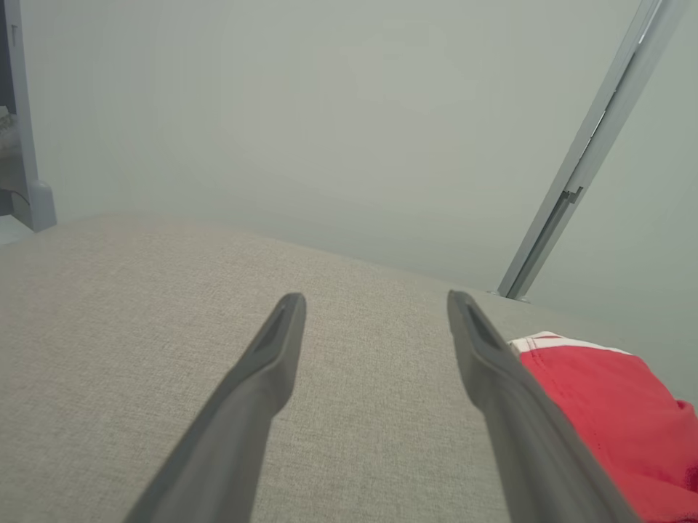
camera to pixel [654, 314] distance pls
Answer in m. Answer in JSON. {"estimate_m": 0.761}
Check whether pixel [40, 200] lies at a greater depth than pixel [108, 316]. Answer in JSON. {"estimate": true}
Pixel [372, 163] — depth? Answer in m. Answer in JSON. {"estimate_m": 0.673}
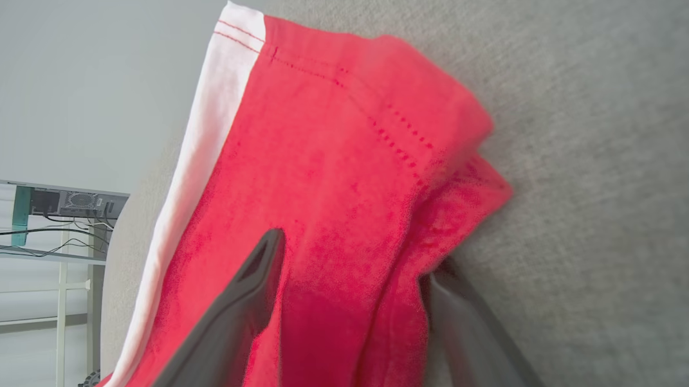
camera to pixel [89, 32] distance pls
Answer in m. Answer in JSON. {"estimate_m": 0.474}
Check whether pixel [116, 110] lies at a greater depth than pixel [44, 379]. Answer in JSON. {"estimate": false}
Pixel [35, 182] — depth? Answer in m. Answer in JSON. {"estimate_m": 0.774}
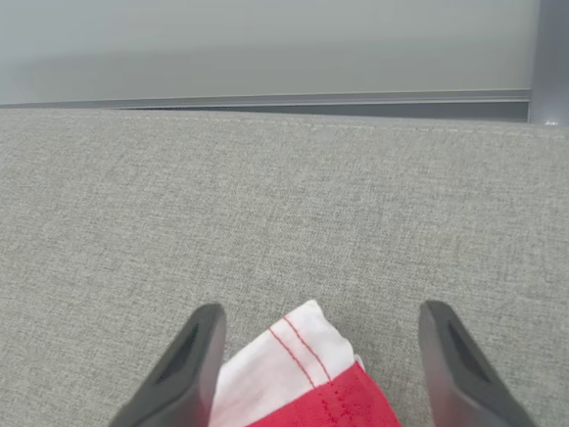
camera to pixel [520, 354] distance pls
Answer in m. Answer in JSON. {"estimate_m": 0.140}
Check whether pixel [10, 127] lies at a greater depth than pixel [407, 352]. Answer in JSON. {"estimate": true}
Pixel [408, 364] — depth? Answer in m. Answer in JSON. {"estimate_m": 0.150}
